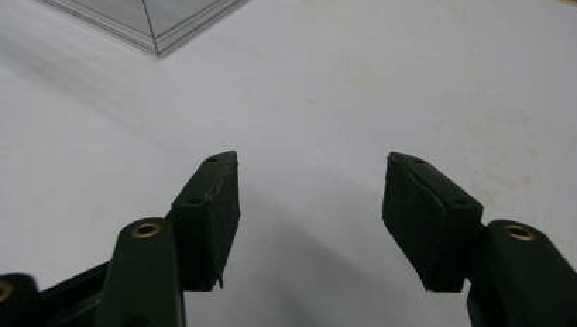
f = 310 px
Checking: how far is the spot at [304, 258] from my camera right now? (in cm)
12.8 cm

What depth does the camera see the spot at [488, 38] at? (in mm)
250 mm

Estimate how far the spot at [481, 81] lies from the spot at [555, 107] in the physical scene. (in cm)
4.8 cm

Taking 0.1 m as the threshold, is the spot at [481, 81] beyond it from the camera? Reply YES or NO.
YES

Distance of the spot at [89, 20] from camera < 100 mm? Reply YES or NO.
NO

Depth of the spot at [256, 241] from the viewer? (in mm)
130 mm

